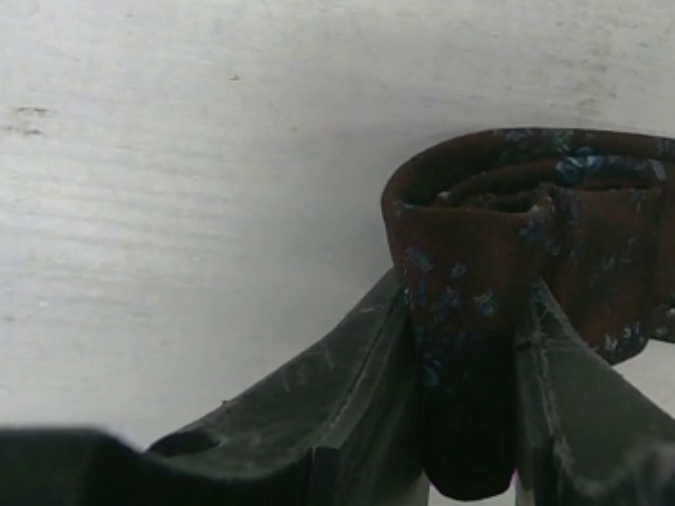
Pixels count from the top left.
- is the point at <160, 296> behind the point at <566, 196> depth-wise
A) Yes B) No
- A) Yes
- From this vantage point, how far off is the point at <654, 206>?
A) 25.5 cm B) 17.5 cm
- B) 17.5 cm
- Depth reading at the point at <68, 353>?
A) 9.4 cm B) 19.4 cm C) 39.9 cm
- B) 19.4 cm
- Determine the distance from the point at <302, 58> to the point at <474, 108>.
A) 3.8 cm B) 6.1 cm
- A) 3.8 cm
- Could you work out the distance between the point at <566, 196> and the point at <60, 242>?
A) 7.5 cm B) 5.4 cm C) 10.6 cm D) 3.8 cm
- C) 10.6 cm
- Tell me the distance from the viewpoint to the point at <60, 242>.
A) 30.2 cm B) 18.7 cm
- B) 18.7 cm
